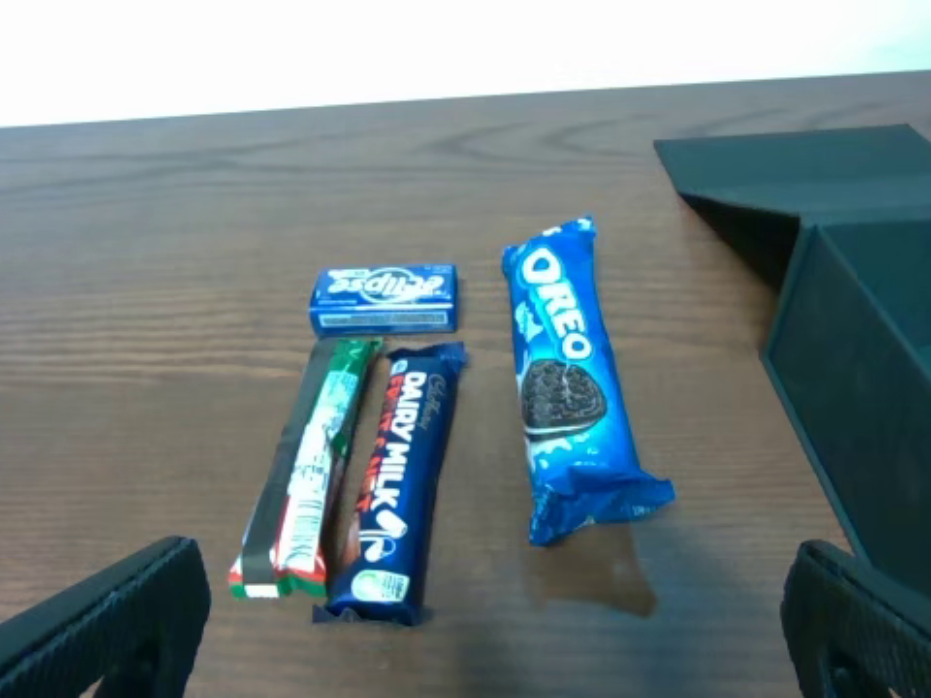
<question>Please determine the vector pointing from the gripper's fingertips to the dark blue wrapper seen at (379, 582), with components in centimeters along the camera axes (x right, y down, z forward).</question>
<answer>(-3.9, 4.9, 12.9)</answer>
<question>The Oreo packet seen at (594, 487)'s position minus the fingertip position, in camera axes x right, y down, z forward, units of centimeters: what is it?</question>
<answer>(3.9, 1.6, 13.5)</answer>
